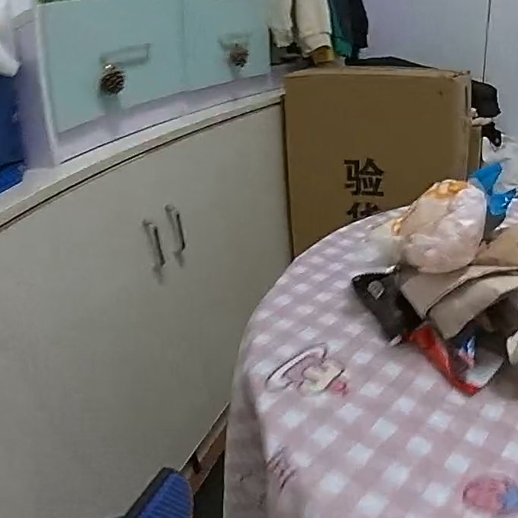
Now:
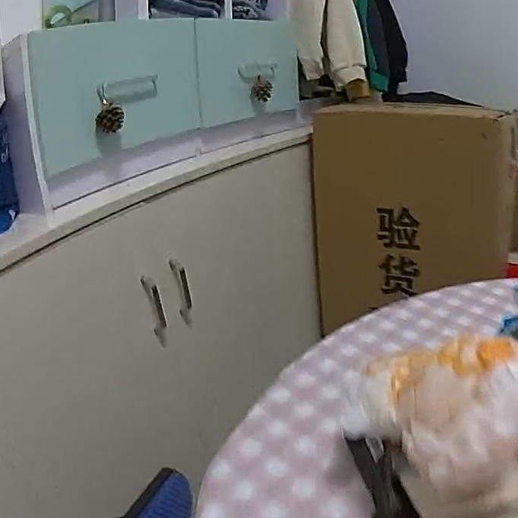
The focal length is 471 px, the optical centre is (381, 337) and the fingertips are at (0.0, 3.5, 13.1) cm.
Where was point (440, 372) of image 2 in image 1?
[426, 201]
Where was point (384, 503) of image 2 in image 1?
[389, 318]
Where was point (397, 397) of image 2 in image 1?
[398, 230]
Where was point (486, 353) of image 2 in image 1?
[453, 187]
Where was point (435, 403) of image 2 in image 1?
[425, 218]
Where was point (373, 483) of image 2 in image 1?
[379, 310]
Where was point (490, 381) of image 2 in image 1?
[456, 200]
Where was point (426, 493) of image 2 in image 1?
[421, 288]
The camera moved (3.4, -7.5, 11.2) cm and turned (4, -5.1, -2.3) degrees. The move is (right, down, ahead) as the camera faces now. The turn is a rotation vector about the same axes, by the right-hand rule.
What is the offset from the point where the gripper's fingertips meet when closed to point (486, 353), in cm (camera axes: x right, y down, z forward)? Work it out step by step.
Same point in image 1: (453, 187)
Lens distortion: too large to triangulate
Estimated depth ≈ 15.8 cm
Right of the camera = (x - centre x) · depth / focal length = (486 - 381) · 15.8 / 471 = 3.5 cm
Down from the camera = (y - centre y) · depth / focal length = (353 - 337) · 15.8 / 471 = 0.5 cm
Offset = (right, down, depth) - fingertips = (3.5, 0.5, 15.8) - (0.0, 3.5, 13.1) = (3.5, -3.0, 2.7) cm
Would closing now pinch that exact spot? no
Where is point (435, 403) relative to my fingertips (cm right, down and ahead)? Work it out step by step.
Same point in image 1: (425, 218)
Lens distortion: small
Corrected for the turn = (425, 218) rotated by (-4, 5.1, 2.3) degrees = (471, 254)
Disparity in y = 254 - 403 = -149 px
Pixels from centre = 254 - 337 = -83 px
Depth = (focal length · move down - pixels from centre · move ahead) / disparity = (471 · (-7.5) - (-83) · 11.2) / (-149) = (-3532.5 - (-929.6)) / (-149) = -2602.9 / (-149) = 17.5 cm
Right of the camera = (x - centre x) · depth / focal length = (435 - 381) · 17.5 / 471 = 2.0 cm
Down from the camera = (y - centre y) · depth / focal length = (403 - 337) · 17.5 / 471 = 2.5 cm
Offset = (right, down, depth) - fingertips = (2.0, 2.5, 17.5) - (0.0, 3.5, 13.1) = (2.0, -1.0, 4.4) cm
Would closing now pinch that exact spot? no
